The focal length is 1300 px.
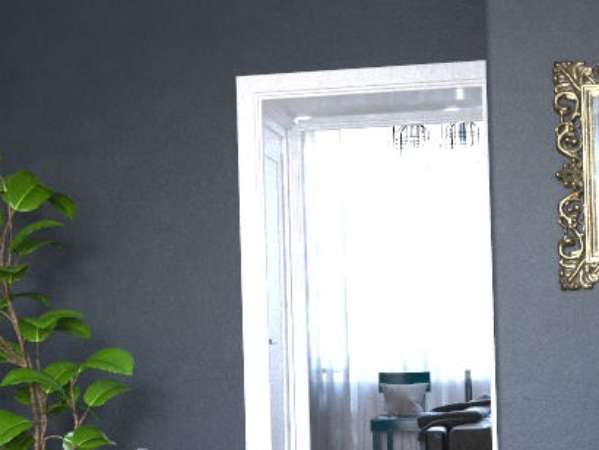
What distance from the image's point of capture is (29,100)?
6.00m

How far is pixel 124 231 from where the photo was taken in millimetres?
5869

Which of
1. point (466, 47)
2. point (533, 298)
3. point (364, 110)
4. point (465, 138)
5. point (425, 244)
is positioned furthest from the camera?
point (425, 244)

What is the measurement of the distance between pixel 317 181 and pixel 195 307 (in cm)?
472

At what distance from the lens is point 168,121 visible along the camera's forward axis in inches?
231

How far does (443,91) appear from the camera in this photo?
19.8 feet

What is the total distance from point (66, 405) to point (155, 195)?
3.84ft

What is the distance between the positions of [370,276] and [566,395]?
5903mm

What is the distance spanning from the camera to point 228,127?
581cm

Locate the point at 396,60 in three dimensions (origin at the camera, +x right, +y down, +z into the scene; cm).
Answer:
(42, -71, 569)

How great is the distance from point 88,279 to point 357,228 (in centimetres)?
458

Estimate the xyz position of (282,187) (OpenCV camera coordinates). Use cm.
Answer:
(-8, -19, 657)

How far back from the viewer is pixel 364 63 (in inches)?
225

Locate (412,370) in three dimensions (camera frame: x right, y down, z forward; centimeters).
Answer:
(89, 114, 1009)

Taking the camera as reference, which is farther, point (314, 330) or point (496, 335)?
point (314, 330)

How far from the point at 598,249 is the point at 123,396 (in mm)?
2424

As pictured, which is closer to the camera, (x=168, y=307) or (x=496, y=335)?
(x=496, y=335)

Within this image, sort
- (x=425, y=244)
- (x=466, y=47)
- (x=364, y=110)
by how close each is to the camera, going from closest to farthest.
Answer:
(x=466, y=47), (x=364, y=110), (x=425, y=244)

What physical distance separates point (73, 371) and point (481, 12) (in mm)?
2385

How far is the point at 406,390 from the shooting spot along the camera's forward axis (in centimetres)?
982

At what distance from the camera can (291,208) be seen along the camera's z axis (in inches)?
262

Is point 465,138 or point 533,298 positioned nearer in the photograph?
point 533,298

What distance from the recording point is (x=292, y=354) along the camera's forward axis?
6.56 meters
